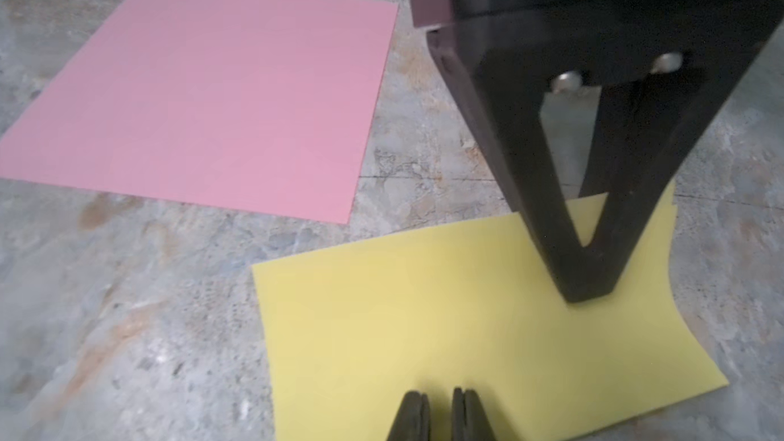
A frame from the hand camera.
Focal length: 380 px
<question>If this photo were rotated 180 degrees, which side would the flat pink square paper at (209,89) be on, left or right?
(a) left
(b) right</question>
<answer>b</answer>
<question>Which side of the photo is the flat pink square paper at (209,89) not on, left or right?
(a) left
(b) right</question>
<answer>b</answer>
